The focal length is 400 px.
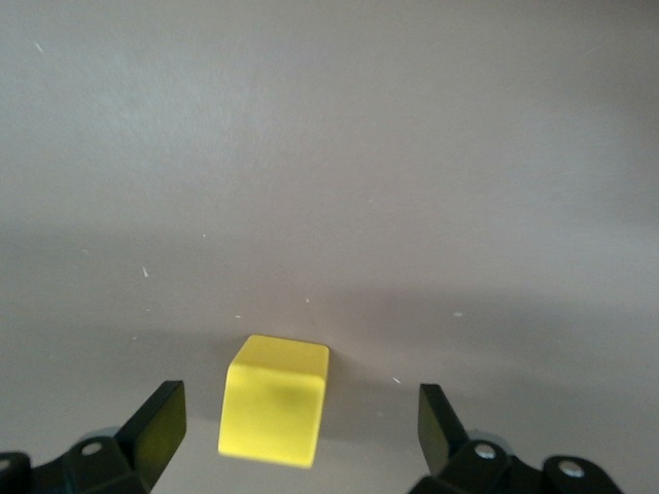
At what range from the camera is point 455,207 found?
0.233 m

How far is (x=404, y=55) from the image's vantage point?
22.4 cm

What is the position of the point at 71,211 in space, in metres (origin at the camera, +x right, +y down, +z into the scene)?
(-0.159, -0.023, 0.241)

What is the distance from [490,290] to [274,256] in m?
0.132

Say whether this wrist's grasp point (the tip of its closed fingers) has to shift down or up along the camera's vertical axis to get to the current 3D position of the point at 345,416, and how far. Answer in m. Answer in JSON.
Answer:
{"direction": "down", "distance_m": 0.047}

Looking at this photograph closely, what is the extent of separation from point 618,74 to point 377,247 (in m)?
0.166

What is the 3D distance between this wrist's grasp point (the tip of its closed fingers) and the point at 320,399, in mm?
45

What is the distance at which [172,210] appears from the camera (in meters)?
0.239

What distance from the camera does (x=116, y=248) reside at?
243 mm

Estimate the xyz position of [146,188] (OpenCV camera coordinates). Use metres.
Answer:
(-0.111, -0.036, 0.238)

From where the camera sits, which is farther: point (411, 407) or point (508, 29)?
point (411, 407)

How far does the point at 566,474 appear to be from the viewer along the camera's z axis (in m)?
0.093

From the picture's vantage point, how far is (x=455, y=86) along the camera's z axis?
225 mm

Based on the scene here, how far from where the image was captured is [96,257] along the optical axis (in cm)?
24.4

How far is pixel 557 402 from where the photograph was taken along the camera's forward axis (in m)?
0.246

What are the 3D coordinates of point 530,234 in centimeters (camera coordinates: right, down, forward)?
(11.7, -0.9, 23.4)

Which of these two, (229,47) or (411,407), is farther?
(411,407)

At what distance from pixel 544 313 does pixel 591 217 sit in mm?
63

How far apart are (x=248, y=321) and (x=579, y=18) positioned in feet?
0.845

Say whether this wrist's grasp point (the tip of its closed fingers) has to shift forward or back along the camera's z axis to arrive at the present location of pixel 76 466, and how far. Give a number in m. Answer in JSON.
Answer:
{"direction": "back", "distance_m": 0.065}

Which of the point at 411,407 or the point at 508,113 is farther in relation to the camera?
the point at 411,407

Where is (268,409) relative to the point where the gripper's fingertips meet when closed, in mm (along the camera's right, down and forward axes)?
(-22, 23, 41)

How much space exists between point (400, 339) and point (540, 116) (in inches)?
6.03

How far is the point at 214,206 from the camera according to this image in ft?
0.779
